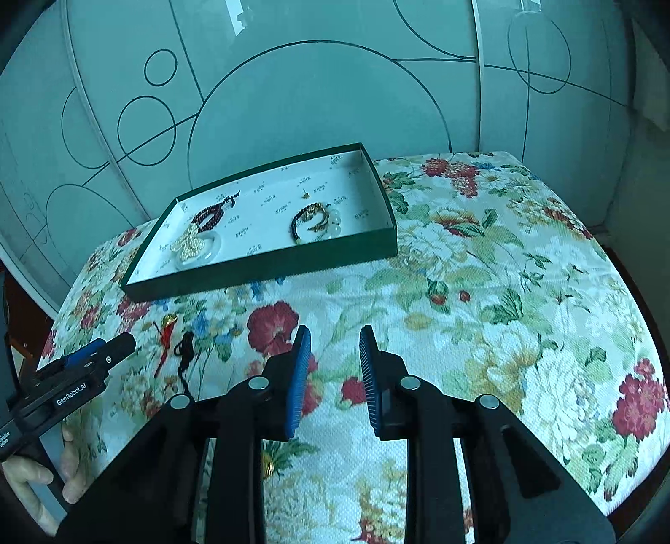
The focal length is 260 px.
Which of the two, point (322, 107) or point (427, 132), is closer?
point (322, 107)

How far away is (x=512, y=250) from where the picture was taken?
0.211 metres

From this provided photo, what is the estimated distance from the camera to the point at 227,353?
0.199 metres

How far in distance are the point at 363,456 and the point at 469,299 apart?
0.464 ft

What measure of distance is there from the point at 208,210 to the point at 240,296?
0.667ft

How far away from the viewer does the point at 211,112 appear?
341 millimetres

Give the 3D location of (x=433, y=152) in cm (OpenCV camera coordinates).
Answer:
(17.8, -21.7, 41.2)

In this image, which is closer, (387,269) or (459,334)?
(459,334)

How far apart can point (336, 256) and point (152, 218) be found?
0.508m

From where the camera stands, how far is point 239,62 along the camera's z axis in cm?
28.3

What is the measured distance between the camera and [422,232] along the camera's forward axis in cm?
25.2

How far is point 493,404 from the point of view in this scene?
6.2 centimetres

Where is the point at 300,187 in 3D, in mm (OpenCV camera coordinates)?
(-50, -122, 359)

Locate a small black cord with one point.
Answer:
[185, 348]

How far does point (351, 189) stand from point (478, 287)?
7.97 inches

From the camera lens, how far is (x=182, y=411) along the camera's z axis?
61 mm

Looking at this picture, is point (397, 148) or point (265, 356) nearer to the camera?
point (265, 356)

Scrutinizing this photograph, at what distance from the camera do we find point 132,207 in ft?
1.505
